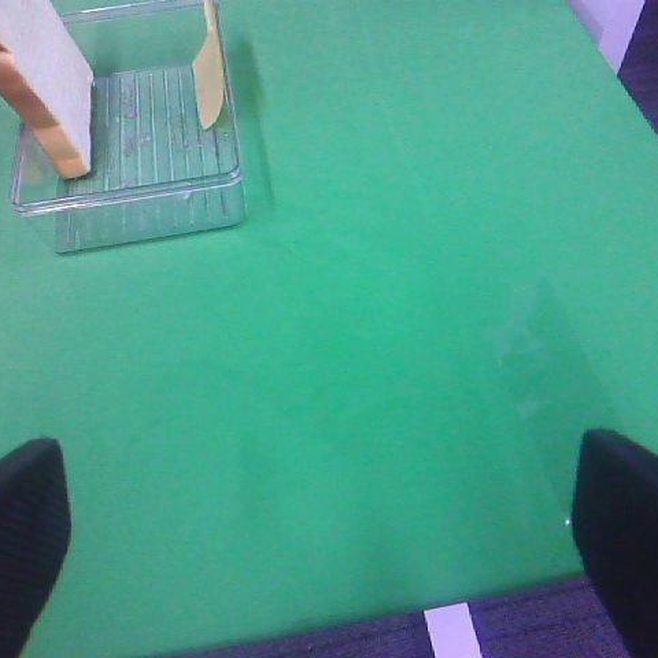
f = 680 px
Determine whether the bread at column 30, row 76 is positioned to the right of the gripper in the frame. No
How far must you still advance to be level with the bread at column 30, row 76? 32.3 centimetres
